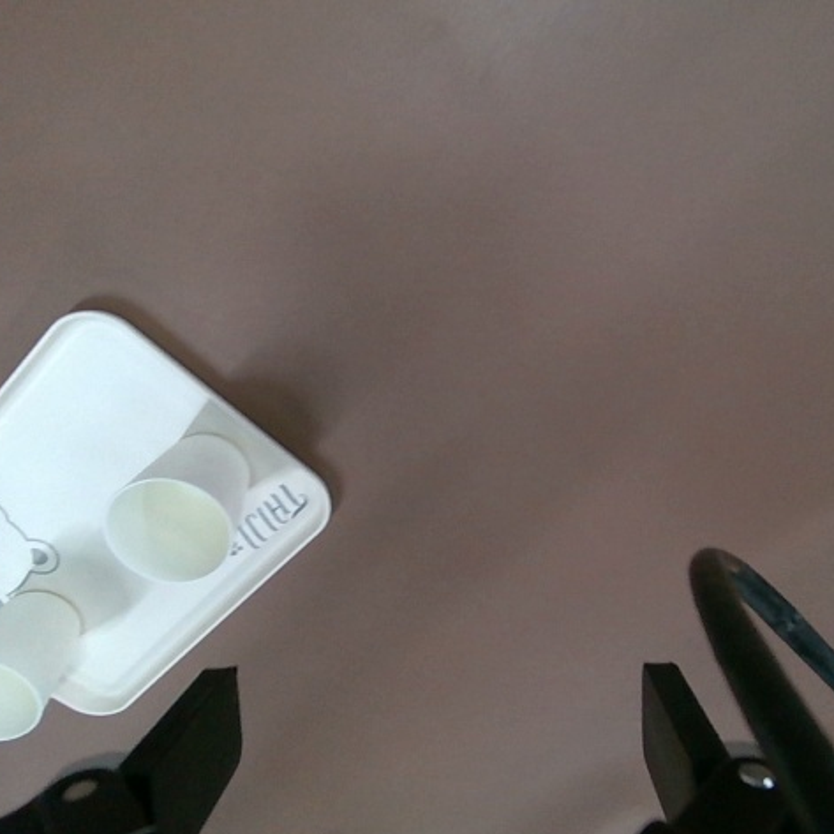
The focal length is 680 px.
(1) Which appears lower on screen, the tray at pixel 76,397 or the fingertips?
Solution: The fingertips are lower in the picture.
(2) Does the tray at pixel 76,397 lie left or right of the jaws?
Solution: From what I can see, left.
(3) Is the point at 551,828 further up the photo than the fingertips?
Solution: No.
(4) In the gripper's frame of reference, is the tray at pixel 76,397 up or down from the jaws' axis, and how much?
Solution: Go 4.5 centimeters up.
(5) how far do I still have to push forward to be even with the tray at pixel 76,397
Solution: 29.9 centimeters ahead.
